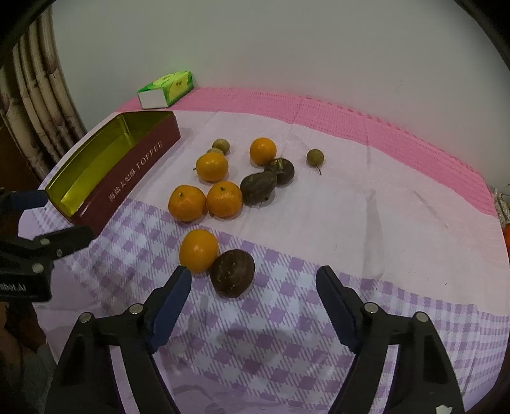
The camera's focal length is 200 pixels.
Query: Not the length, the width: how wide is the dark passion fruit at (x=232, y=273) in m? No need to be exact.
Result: approx. 0.04 meters
